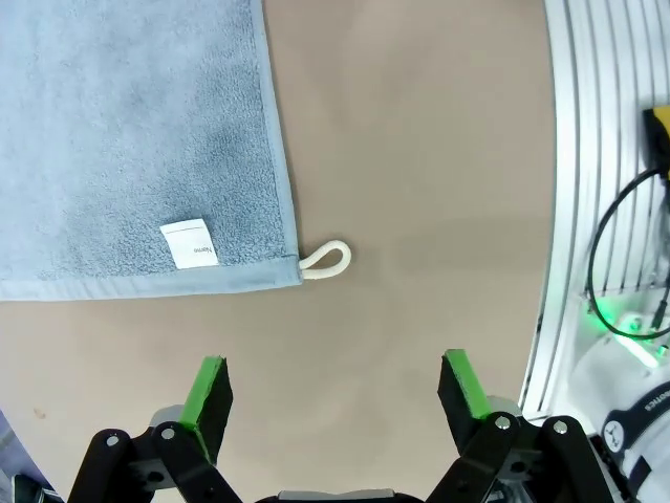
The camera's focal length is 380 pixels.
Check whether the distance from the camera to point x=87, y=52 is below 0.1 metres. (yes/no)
No.
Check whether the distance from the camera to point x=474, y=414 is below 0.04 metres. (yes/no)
No.
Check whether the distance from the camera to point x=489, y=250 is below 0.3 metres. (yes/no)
Yes.
